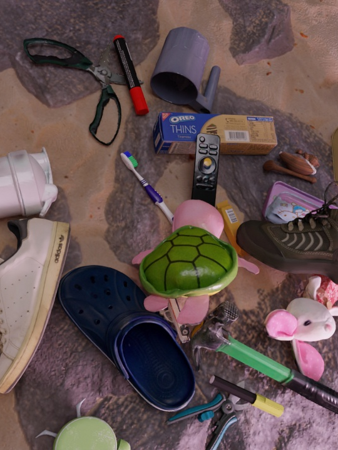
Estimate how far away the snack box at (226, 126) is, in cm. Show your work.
Opposite edges: (152, 132), (277, 137)
True span across the view ≈ 21.3 cm
Span in pixels = √((277 - 152)² + (137 - 132)²) = 125 px
Focal length ≈ 570 px
Distance = focal length × true span / span in pixels = 570 × 21.3 / 125 = 97.1 cm
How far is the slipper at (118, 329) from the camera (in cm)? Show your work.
Opposite edges: (73, 269), (192, 398)
True span across the view ≈ 24.7 cm
Span in pixels = √((192 - 73)² + (398 - 269)²) = 176 px
Distance = focal length × true span / span in pixels = 570 × 24.7 / 176 = 80.0 cm
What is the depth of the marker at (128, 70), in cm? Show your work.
Opposite edges: (117, 34), (143, 115)
True span across the view ≈ 14.4 cm
Span in pixels = √((143 - 117)² + (115 - 34)²) = 85 px
Distance = focal length × true span / span in pixels = 570 × 14.4 / 85 = 96.6 cm
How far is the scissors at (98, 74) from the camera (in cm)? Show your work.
Opposite edges: (26, 38), (111, 143)
True span across the view ≈ 22.4 cm
Span in pixels = √((111 - 26)² + (143 - 38)²) = 135 px
Distance = focal length × true span / span in pixels = 570 × 22.4 / 135 = 94.6 cm
